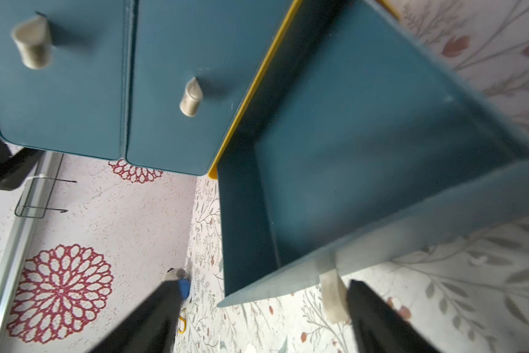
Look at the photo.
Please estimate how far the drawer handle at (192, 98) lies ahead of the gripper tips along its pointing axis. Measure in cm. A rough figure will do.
About 7 centimeters along the axis.
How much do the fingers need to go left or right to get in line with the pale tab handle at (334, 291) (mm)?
Best guess: 37 millimeters right.
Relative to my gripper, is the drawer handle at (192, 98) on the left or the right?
Left, I think.
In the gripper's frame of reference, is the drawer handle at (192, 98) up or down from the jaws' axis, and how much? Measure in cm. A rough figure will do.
You'd move 7 centimeters up.
